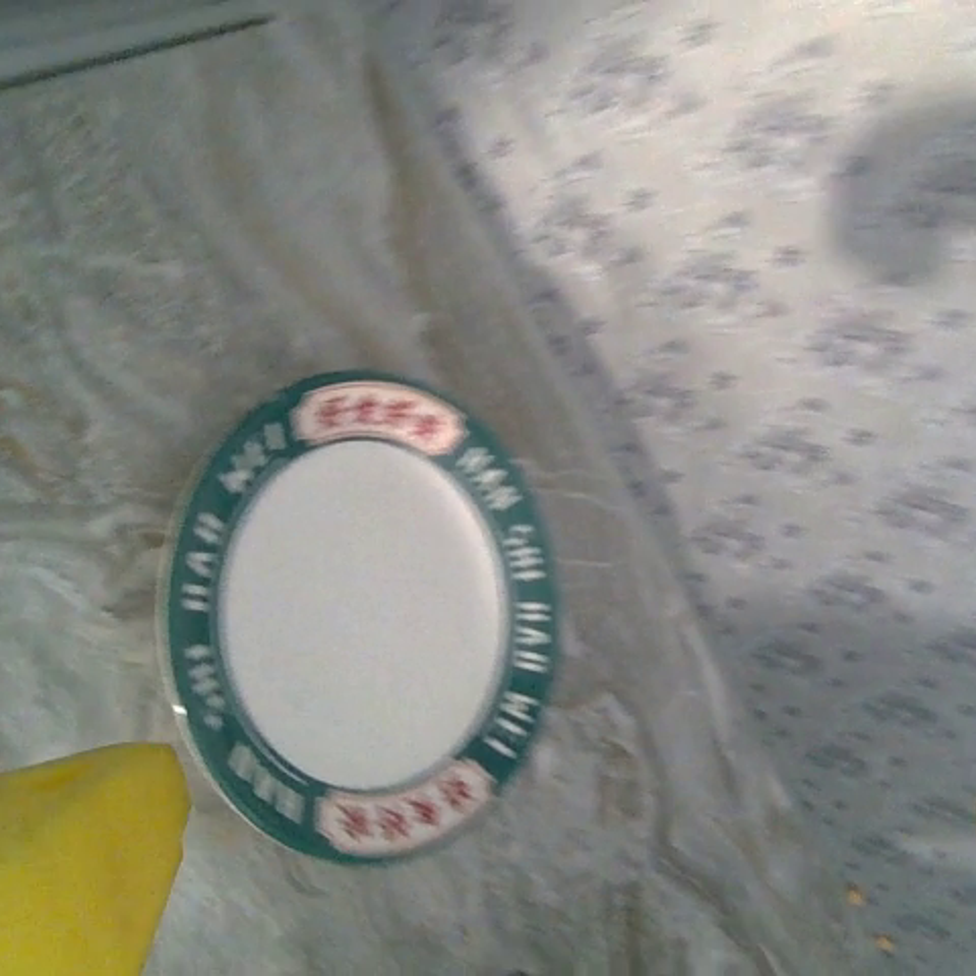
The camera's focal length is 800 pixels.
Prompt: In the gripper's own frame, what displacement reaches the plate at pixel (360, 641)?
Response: Left 9.4 cm, then down 13.5 cm, then forward 21.1 cm

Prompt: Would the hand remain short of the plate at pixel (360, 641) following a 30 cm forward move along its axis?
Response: No

